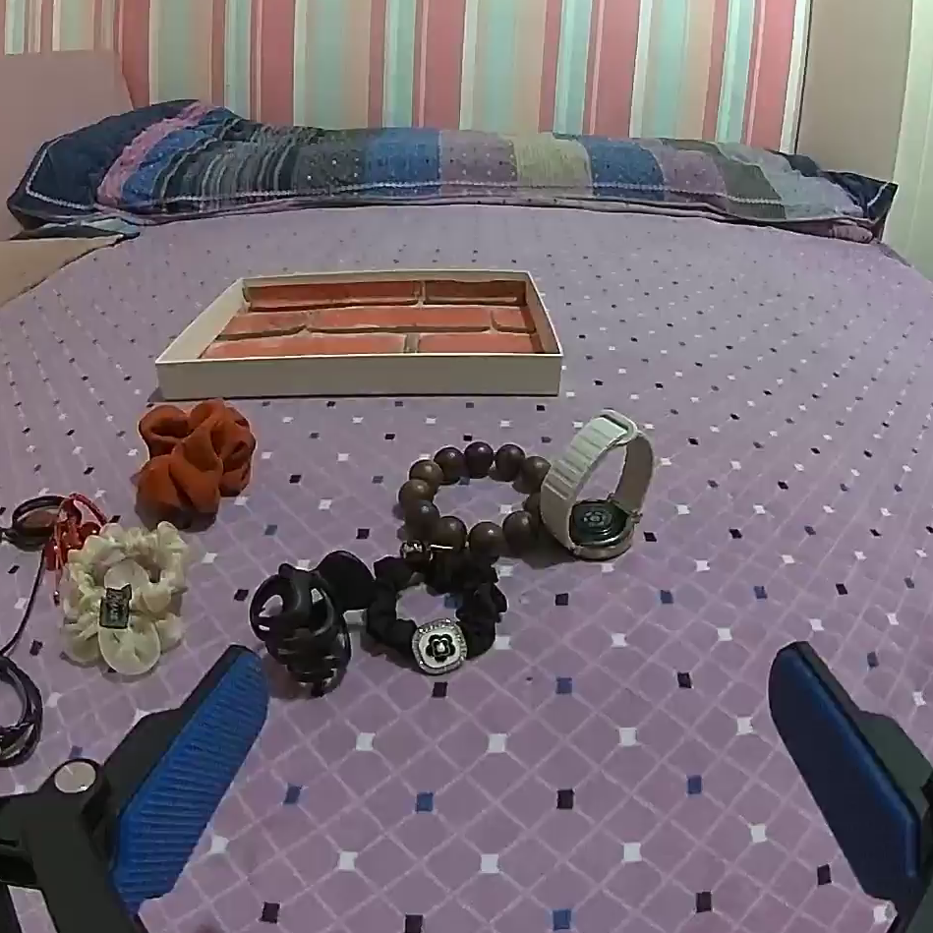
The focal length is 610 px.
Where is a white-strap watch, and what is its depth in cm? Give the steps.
Position in the image: (592, 526)
Endpoints: (574, 554), (618, 413)
Apparent span = sqrt((618 - 574)^2 + (554 - 413)^2) = 148 px
Real span ≈ 7.6 cm
Distance = focal length * real span / apparent span = 610 * 7.6 / 148 = 31.3 cm
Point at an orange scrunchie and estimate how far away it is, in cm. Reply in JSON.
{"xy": [199, 464], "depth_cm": 30.3}
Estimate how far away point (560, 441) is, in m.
0.42
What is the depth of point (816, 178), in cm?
138.9
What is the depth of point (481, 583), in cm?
27.6
